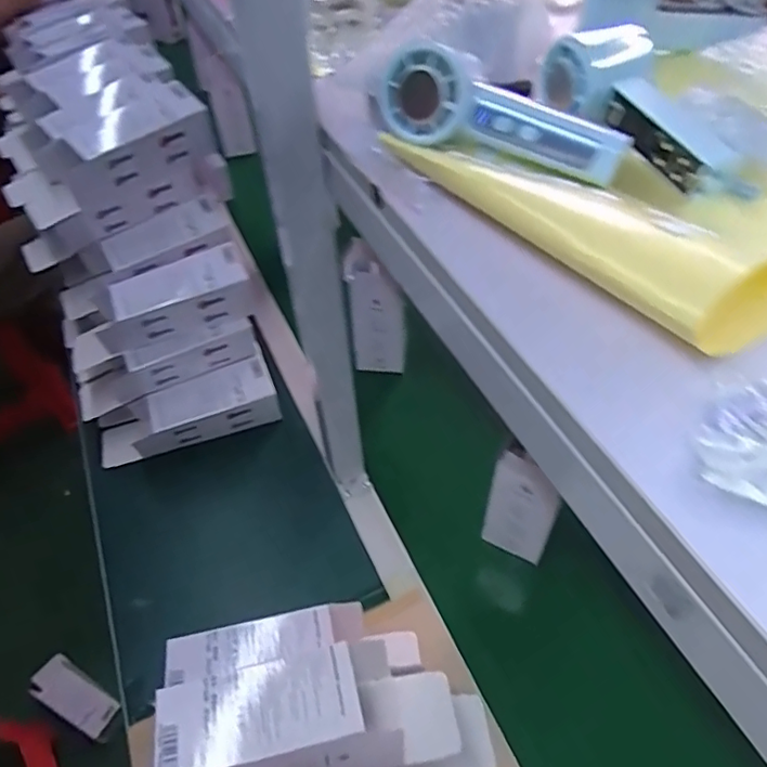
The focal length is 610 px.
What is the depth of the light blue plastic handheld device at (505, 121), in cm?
36.4
